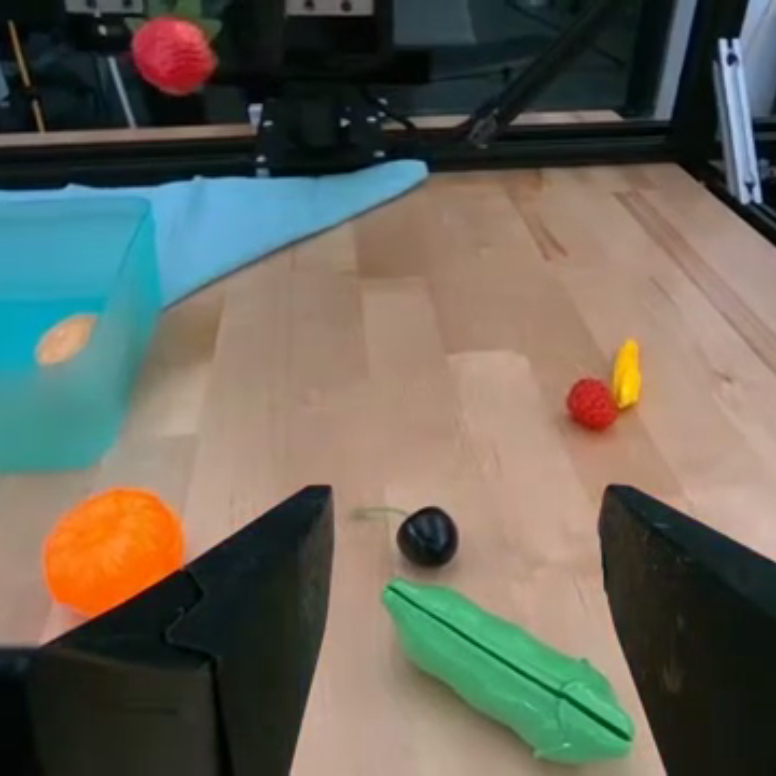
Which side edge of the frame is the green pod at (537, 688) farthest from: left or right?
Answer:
left
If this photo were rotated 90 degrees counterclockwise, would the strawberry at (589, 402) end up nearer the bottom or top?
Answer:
top
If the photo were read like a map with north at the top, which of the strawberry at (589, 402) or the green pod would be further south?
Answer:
the green pod
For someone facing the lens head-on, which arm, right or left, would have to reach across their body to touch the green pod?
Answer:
right
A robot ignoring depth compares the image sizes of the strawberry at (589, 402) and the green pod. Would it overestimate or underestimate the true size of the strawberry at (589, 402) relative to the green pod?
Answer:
underestimate
